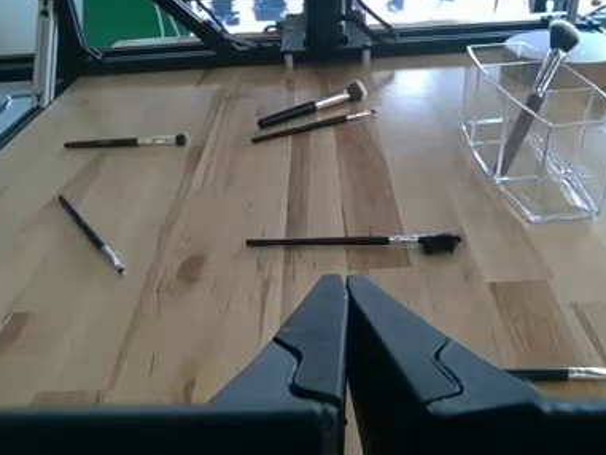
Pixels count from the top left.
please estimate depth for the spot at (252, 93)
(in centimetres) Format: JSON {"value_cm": 63.5}
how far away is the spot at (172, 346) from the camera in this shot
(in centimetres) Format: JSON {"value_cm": 30.7}
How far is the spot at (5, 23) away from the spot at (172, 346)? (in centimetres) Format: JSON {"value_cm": 357.1}
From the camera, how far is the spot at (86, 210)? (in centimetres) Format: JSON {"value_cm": 43.6}
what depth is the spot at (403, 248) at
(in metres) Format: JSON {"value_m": 0.367}
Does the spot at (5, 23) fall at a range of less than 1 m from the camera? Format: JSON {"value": false}
